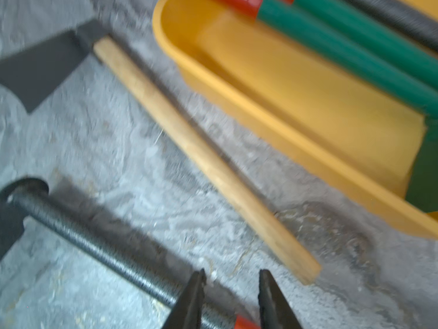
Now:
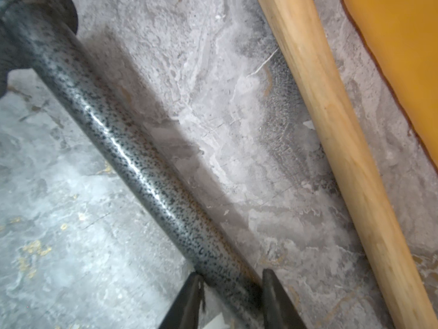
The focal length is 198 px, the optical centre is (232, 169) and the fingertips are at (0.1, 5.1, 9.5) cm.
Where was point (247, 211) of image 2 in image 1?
[167, 219]
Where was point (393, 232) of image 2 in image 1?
[246, 200]
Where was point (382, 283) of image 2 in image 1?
[257, 233]
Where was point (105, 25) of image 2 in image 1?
[75, 154]
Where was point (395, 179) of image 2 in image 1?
[258, 167]
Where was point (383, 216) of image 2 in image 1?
[236, 192]
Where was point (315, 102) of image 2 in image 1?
[181, 147]
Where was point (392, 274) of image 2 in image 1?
[256, 225]
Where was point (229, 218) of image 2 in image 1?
[157, 226]
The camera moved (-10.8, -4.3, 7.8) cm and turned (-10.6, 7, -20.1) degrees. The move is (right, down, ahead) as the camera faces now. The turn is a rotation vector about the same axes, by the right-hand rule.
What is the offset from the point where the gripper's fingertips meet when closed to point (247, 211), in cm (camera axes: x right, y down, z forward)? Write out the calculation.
Same point in image 1: (167, 219)
Lens distortion: small
Without the rotation = (167, 219) rotated by (10.6, -7, 20.1) degrees = (133, 153)
Shift in x = 133 - 247 = -114 px
Pixels from centre = 133 - 232 = -99 px
Depth = (focal length * move right - pixels from centre * move ahead) / shift = (198 * (-10.8) - (-99) * 7.8) / (-114) = (-2138.4 - (-772.2)) / (-114) = -1366.2 / (-114) = 12.0 cm
Right of the camera = (x - centre x) * depth / focal length = (247 - 232) * 12.0 / 198 = 0.9 cm
Down from the camera = (y - centre y) * depth / focal length = (211 - 169) * 12.0 / 198 = 2.5 cm
From the fingertips = (right, down, depth) - fingertips = (0.9, 2.5, 12.0) - (0.1, 5.1, 9.5) = (0.8, -2.6, 2.5) cm
Between the fingers? no
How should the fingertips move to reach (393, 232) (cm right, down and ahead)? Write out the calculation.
Same point in image 1: (246, 200)
Lens distortion: small
Without the rotation = (246, 200) rotated by (10.6, -7, 20.1) degrees = (217, 163)
Shift in x = 217 - 393 = -176 px
Pixels from centre = 217 - 232 = -15 px
Depth = (focal length * move right - pixels from centre * move ahead) / shift = (198 * (-10.8) - (-15) * 7.8) / (-176) = (-2138.4 - (-117)) / (-176) = -2021.4 / (-176) = 11.5 cm
Right of the camera ≈ 9.4 cm
Down from the camera ≈ 3.4 cm
From the fingertips = (right, down, depth) - fingertips = (9.4, 3.4, 11.5) - (0.1, 5.1, 9.5) = (9.3, -1.7, 2.0) cm
Between the fingers? no
